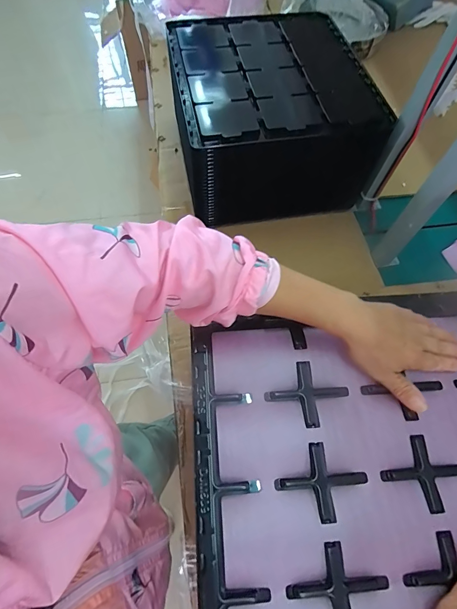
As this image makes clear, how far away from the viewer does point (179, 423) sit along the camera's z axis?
531 millimetres

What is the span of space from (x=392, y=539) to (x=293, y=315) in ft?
0.73

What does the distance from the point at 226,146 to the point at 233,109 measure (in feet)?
0.28

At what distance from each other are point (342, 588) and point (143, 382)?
3.487ft

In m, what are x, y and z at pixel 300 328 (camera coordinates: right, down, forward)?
(0.082, 0.028, 0.386)

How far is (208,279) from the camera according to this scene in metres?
0.29

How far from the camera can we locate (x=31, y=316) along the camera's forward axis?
197 millimetres

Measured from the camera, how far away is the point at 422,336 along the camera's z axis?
14.31 inches

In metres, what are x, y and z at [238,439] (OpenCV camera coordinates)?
(0.010, 0.134, 0.336)

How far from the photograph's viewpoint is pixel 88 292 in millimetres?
219

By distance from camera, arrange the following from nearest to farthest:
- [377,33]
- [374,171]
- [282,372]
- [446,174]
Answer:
[282,372] < [446,174] < [374,171] < [377,33]

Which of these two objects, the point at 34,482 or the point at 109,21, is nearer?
the point at 34,482

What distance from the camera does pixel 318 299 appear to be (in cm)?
33.0

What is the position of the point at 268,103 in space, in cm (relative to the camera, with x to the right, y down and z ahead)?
(6.7, -34.0, 55.8)

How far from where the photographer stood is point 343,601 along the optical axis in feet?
0.96

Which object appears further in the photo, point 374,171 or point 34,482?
point 374,171

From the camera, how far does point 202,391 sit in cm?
34.7

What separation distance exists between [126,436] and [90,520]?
1.416ft

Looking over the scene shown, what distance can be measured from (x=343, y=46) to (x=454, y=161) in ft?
1.30

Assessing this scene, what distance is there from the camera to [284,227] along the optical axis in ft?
2.35

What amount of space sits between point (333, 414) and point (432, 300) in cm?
18.7

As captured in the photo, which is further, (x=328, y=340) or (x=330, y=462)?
(x=328, y=340)

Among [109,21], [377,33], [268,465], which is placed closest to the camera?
[268,465]
